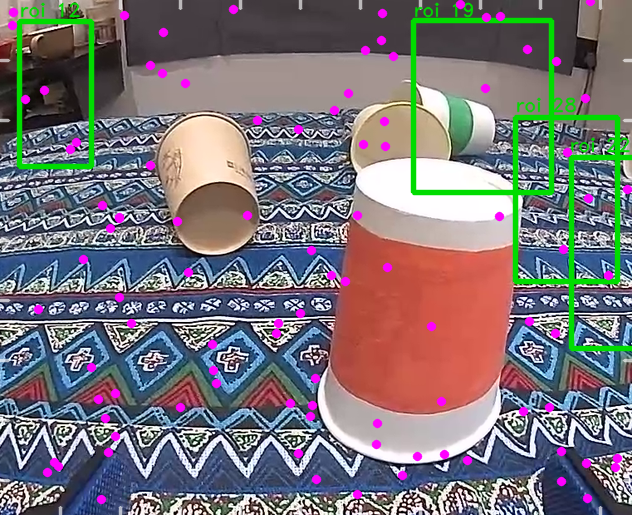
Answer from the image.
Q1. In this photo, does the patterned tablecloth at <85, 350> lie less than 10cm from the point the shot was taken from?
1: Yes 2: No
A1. 2

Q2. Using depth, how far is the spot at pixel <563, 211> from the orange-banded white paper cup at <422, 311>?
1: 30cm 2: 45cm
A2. 1

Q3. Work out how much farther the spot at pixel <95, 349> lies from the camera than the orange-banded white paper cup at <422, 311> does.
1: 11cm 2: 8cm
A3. 2

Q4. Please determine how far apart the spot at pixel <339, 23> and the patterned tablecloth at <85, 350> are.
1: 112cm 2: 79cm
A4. 1

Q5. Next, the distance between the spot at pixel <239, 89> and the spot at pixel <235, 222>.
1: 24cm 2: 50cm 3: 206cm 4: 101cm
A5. 4

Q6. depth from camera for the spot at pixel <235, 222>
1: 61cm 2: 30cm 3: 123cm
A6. 2

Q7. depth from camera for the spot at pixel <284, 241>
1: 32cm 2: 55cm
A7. 1

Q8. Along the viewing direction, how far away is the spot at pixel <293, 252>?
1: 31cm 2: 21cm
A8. 1

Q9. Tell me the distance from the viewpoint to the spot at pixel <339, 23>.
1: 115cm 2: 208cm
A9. 1

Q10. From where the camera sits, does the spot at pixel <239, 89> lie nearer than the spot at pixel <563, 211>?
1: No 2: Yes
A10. 1

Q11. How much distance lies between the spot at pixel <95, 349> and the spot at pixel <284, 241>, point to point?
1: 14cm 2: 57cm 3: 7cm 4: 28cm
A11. 1

